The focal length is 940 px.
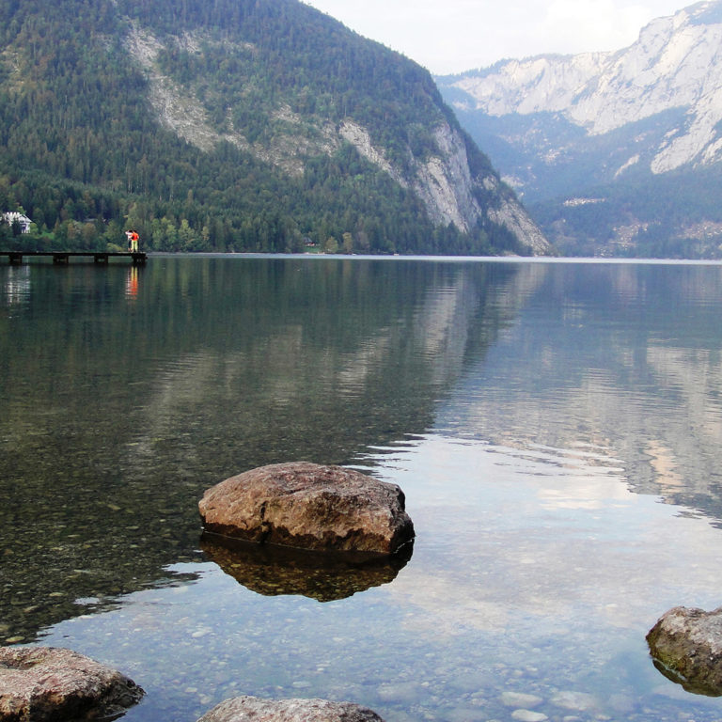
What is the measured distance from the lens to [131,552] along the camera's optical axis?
12.1 meters

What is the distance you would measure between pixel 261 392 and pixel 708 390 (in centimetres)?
1308

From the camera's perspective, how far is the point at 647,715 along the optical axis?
841 centimetres

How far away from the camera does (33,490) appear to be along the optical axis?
1477 centimetres

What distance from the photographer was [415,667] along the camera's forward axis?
9.16 m

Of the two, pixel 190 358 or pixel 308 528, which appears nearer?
pixel 308 528

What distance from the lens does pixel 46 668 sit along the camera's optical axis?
7.99 meters

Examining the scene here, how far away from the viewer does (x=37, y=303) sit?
175 ft

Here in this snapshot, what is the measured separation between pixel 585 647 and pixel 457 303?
55.5 m

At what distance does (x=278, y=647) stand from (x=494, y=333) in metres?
34.2

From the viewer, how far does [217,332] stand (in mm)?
39562

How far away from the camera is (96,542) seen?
12406 mm

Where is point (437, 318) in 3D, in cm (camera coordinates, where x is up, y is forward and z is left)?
(230, 5062, -411)

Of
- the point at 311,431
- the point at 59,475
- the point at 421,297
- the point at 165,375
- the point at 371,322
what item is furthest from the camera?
the point at 421,297

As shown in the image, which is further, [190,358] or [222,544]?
[190,358]

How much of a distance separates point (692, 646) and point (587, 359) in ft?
84.1

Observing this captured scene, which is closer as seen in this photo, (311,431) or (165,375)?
(311,431)

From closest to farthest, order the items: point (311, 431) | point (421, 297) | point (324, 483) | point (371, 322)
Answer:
point (324, 483), point (311, 431), point (371, 322), point (421, 297)

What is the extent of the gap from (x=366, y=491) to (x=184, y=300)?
47.0 m

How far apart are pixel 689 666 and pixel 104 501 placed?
877 centimetres

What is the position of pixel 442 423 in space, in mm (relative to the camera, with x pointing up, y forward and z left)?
(-1410, 21281, -1835)

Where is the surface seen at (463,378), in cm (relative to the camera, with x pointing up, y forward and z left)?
(-52, 2839, -307)

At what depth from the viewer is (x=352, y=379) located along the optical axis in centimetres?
2722
